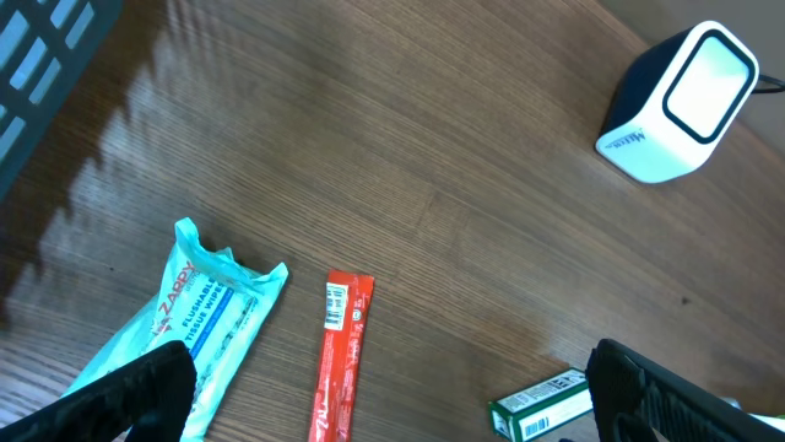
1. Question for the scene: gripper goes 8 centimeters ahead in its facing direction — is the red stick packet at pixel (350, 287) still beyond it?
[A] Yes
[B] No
[A]
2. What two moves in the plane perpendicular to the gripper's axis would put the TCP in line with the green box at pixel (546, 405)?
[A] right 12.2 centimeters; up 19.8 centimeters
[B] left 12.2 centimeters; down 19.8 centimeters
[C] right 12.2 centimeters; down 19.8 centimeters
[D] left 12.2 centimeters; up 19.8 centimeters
[C]
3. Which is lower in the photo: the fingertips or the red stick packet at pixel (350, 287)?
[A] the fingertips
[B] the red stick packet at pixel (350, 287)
[A]
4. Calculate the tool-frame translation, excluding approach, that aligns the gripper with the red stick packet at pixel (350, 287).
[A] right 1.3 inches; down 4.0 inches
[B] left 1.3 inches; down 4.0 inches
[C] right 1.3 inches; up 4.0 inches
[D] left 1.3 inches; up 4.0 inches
[B]
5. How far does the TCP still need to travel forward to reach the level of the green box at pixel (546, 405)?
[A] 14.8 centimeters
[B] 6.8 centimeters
[A]
